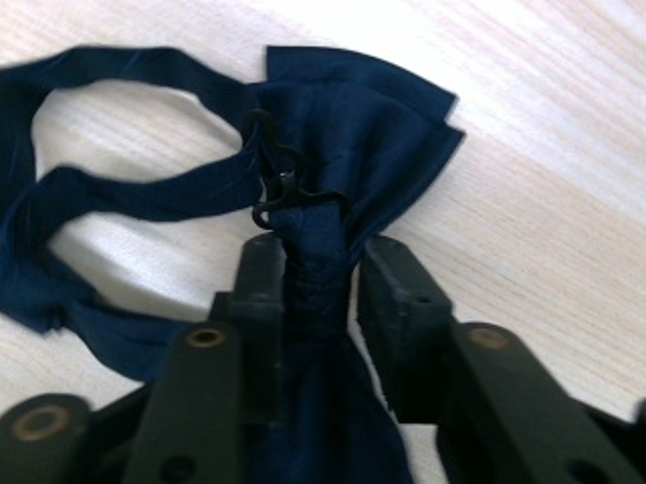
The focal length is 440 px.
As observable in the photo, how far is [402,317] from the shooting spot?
0.076 metres

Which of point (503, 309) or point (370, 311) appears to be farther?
point (503, 309)

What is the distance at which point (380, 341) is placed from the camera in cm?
8.4

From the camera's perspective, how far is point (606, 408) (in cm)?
14.7

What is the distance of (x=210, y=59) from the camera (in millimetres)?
112

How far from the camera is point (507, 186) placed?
0.439ft

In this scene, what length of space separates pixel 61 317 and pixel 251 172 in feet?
0.178

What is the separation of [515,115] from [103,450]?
131mm

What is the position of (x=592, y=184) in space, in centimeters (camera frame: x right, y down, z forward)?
(8.0, -1.7, 13.8)

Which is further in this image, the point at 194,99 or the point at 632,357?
the point at 632,357

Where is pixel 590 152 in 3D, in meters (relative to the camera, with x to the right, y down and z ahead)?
(0.079, -0.027, 0.137)

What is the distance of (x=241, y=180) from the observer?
0.099m

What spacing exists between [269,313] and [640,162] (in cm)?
12.8

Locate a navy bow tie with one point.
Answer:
(330, 130)

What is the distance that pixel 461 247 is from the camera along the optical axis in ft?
0.439

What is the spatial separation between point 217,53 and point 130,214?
47mm

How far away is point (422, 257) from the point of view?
13.2cm

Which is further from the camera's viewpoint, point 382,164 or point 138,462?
point 382,164
